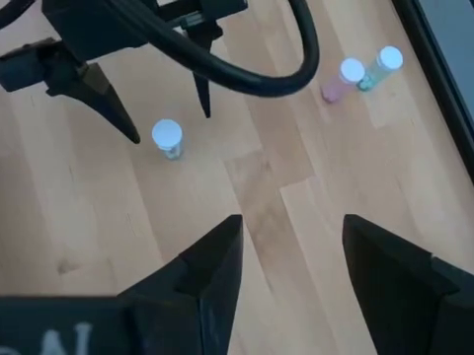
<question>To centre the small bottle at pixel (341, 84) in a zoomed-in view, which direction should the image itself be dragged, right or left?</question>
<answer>left</answer>
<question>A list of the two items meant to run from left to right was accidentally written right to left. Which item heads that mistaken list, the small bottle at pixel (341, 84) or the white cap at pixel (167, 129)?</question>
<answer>the small bottle</answer>
